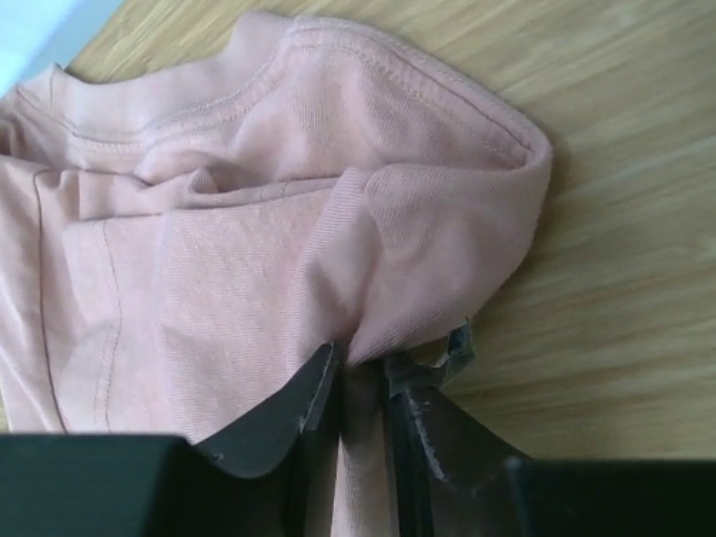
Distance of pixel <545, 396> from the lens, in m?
0.123m.
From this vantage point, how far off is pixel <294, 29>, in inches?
6.2in.
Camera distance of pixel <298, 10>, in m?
0.165m.
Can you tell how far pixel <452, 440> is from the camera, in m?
0.085m.
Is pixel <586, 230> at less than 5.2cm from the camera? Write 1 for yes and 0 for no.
0
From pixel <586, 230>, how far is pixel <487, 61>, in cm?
4.5cm.
